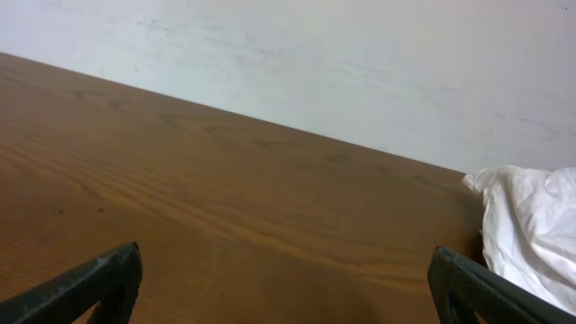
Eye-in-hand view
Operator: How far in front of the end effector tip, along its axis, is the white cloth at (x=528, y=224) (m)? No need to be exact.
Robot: 0.17 meters
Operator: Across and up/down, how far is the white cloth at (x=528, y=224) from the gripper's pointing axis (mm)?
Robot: right: 249 millimeters / down: 112 millimeters
